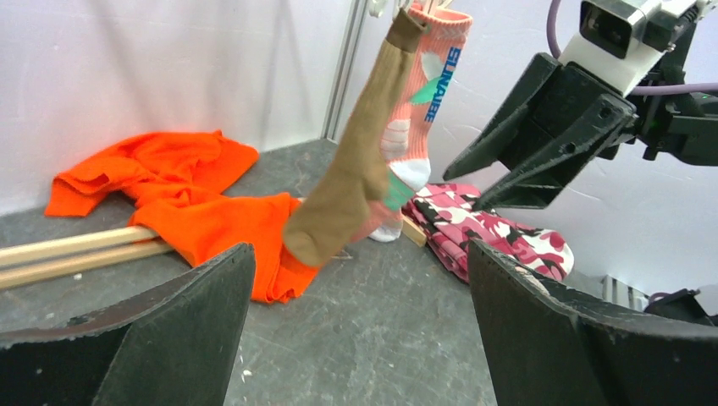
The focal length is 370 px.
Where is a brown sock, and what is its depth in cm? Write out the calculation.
Location: (330, 216)
Endpoints: (307, 264), (412, 65)
Size in pixels = √((412 - 307)² + (264 - 65)²) = 225 px
Real size ≈ 27.2 cm
Distance from the camera = focal length × real size / size in pixels = 370 × 27.2 / 225 = 44.7 cm
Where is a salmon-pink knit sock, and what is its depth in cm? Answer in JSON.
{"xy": [442, 41], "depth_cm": 41.9}
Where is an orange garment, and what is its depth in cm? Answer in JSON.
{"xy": [173, 169], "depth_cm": 57.6}
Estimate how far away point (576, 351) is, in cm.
7.3
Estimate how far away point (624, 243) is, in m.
0.703
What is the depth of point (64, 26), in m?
0.440
